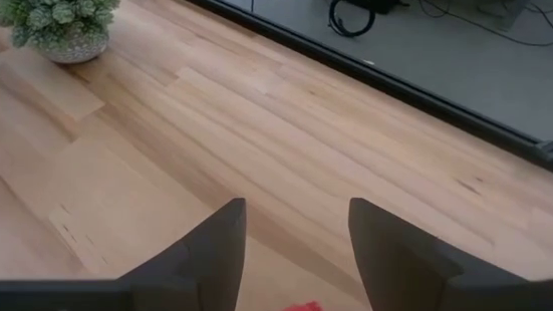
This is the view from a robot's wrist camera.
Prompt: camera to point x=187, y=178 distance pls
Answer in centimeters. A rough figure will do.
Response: 34 centimetres

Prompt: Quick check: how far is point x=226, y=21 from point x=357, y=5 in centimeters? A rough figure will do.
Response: 206 centimetres

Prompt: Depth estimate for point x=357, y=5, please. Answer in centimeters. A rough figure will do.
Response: 230 centimetres

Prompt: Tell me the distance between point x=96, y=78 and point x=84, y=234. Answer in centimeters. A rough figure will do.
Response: 23 centimetres

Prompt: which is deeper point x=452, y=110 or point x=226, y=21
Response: point x=226, y=21

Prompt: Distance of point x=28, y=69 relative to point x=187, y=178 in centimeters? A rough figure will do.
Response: 30 centimetres

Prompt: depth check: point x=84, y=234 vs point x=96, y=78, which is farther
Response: point x=96, y=78

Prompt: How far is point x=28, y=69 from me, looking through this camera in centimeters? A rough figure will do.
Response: 44 centimetres

